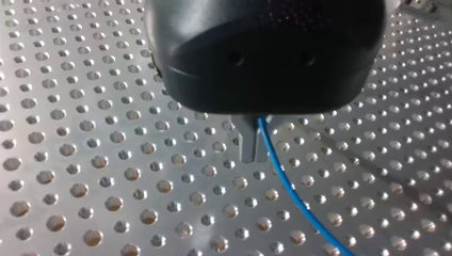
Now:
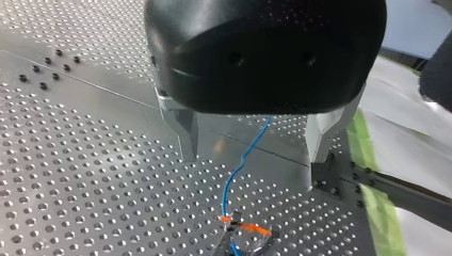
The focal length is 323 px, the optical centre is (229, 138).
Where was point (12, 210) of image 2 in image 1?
out of view
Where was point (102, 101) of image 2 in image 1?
out of view
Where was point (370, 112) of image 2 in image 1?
out of view
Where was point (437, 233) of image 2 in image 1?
out of view
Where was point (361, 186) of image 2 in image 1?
out of view
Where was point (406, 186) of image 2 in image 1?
out of view
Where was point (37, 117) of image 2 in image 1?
out of view
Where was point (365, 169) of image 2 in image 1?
out of view
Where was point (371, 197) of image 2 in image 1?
out of view
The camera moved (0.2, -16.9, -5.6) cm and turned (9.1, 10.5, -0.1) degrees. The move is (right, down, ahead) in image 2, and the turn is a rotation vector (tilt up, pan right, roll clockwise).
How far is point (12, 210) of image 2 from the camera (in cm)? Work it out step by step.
Match in image 1: out of view, so can't triangulate
Depth: about 32.4 cm
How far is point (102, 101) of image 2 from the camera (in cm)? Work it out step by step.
Match in image 1: out of view, so can't triangulate
Depth: about 48.4 cm
